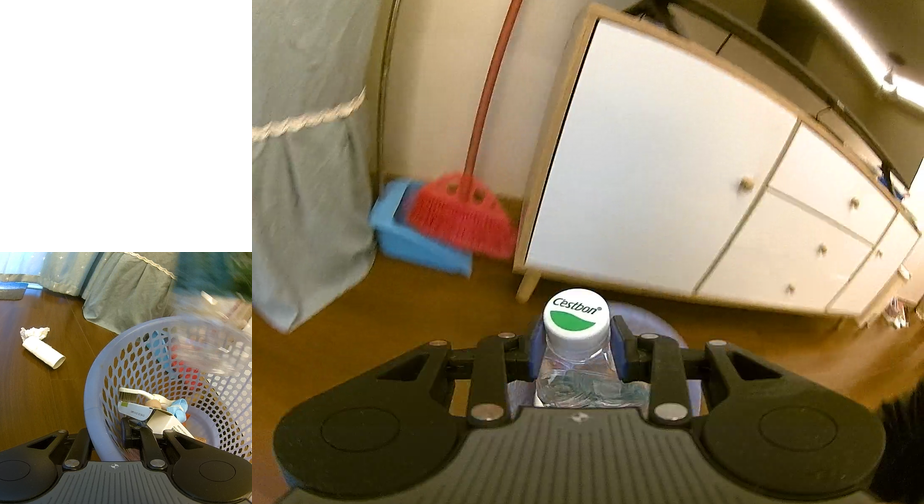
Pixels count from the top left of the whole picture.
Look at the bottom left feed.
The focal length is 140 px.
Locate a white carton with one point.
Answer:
[154,417]

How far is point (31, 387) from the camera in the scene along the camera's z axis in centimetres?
23.7

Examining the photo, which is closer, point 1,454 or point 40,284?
point 1,454

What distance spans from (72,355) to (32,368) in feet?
0.41

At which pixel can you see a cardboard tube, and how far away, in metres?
(44, 352), 0.288 metres

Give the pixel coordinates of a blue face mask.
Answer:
(178, 407)

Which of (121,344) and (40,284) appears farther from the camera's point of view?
(40,284)

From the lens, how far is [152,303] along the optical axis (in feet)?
1.93

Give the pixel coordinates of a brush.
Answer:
[130,394]

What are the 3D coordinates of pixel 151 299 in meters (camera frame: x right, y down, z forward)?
(0.115, -0.343, 0.572)

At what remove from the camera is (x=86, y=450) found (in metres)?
0.07

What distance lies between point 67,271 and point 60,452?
0.85m

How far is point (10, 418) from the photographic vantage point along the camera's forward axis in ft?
0.57

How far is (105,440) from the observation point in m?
0.08

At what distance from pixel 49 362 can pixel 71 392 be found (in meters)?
0.08

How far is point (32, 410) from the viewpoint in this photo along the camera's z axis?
0.21 m

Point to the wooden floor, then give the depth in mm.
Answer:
(7, 397), 193 mm

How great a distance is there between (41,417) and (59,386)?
0.274ft

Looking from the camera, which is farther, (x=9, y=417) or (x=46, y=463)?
(x=9, y=417)

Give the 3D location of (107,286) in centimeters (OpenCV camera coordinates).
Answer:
(-6.7, -39.1, 53.6)

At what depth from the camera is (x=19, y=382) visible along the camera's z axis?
0.744ft

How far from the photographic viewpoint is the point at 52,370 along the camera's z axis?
0.973 ft

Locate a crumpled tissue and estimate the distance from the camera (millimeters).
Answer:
(34, 332), 312 millimeters
